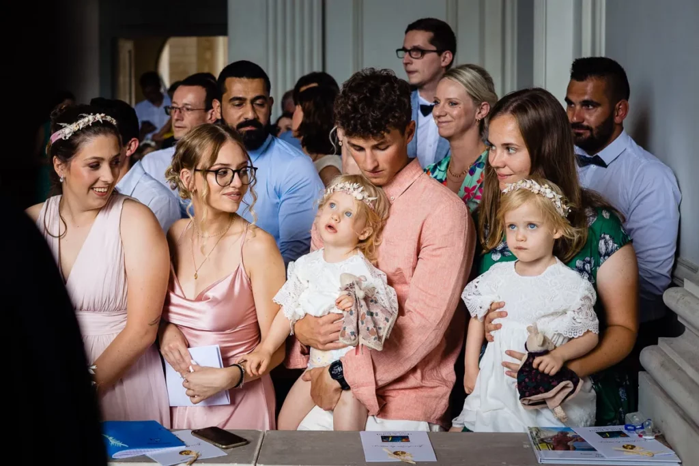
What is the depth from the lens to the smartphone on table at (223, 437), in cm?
239.1
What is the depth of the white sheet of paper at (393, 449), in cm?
236.9
